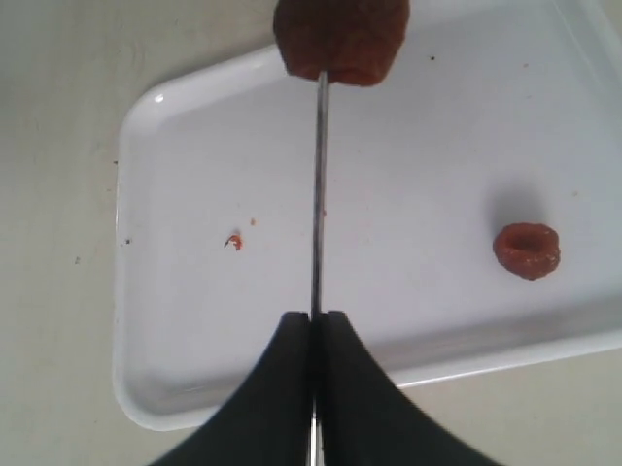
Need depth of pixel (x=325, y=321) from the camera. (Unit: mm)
Depth: 108 millimeters.
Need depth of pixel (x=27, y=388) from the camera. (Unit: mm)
Depth: 243 millimeters.
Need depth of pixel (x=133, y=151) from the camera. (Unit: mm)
Depth: 272 millimeters.
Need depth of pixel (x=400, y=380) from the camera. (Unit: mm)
Depth: 184 millimeters.
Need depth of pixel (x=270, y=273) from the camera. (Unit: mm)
Depth: 223 millimeters.
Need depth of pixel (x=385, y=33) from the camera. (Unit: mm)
Depth: 100 millimeters.
